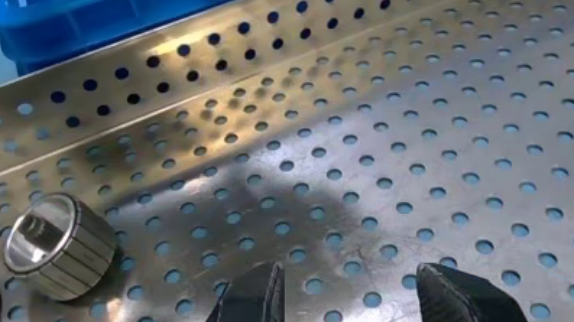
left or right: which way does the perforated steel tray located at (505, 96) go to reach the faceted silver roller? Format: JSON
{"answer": "left"}
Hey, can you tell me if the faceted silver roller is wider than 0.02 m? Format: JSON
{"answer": true}
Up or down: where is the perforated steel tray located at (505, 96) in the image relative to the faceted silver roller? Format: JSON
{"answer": "up"}
